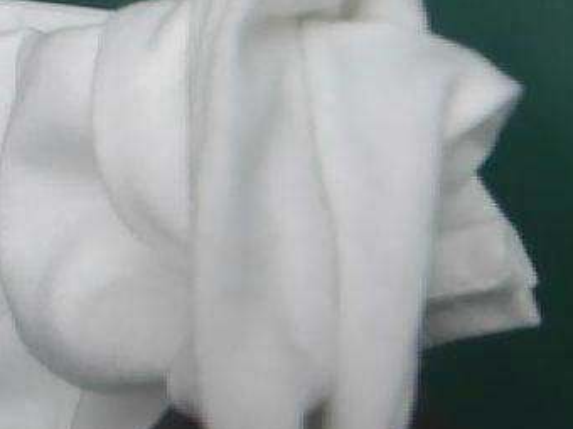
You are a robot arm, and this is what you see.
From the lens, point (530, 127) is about 195 mm away.
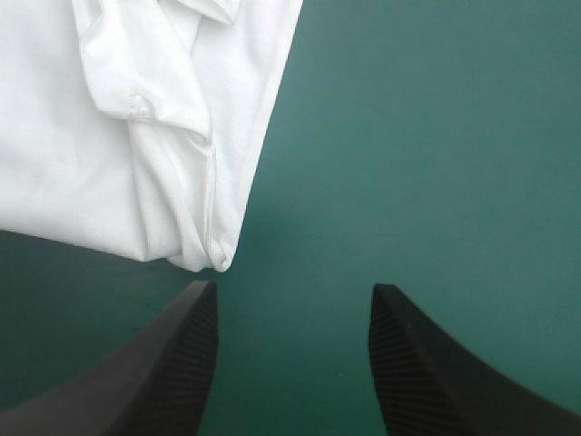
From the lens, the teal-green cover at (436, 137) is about 275 mm away.
